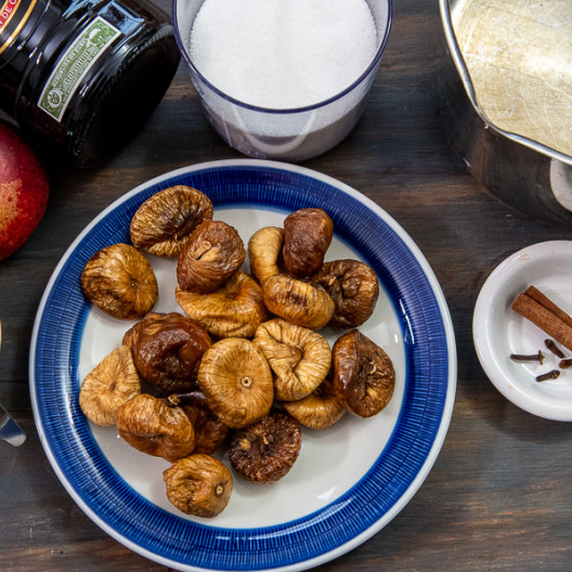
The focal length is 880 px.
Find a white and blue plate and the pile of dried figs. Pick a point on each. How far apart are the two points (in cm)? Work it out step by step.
White and blue plate: at (326, 464), depth ≈ 42.4 cm
Pile of dried figs: at (231, 343), depth ≈ 39.9 cm
Difference in the image plane ≈ 7.5 cm
Depth difference = 42.4 − 39.9 = 2.5 cm
Distance = √(difference in the image plane² + depth difference²) = √(7.5² + 2.5²) = 7.9 cm
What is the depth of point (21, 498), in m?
0.447
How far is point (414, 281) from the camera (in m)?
0.431
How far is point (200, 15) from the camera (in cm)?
43.6
